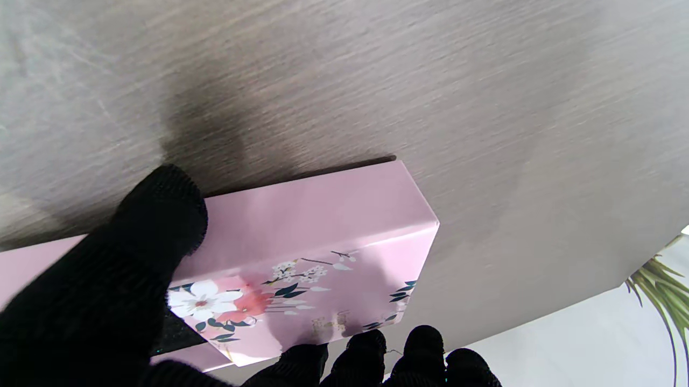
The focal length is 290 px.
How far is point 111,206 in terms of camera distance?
3.75 inches

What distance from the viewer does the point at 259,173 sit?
10.1 cm

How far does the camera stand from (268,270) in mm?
89

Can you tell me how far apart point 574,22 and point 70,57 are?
137 mm

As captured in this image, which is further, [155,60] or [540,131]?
[540,131]

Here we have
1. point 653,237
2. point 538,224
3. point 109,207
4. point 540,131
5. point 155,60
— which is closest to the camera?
point 155,60

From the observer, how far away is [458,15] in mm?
79

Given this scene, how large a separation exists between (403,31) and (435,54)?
14 millimetres

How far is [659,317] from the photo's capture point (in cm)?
38.5

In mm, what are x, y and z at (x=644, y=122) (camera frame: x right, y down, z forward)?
(146, -40, 137)

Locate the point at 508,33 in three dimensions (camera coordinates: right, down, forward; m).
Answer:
(0.051, -0.051, 0.087)

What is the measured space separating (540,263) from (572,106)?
0.567 feet

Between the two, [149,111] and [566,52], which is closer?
[149,111]

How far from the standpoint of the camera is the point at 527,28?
0.087m

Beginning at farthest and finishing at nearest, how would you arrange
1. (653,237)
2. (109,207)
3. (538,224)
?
(653,237) → (538,224) → (109,207)

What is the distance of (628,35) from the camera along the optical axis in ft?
0.321

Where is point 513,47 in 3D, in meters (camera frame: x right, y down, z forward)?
(0.055, -0.049, 0.091)

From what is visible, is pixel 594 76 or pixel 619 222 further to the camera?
pixel 619 222

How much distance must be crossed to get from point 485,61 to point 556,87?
3.7cm

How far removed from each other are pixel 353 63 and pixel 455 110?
0.043 meters

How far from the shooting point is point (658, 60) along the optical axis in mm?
110

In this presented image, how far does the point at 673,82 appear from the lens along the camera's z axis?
12.1cm

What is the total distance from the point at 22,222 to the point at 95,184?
29 millimetres
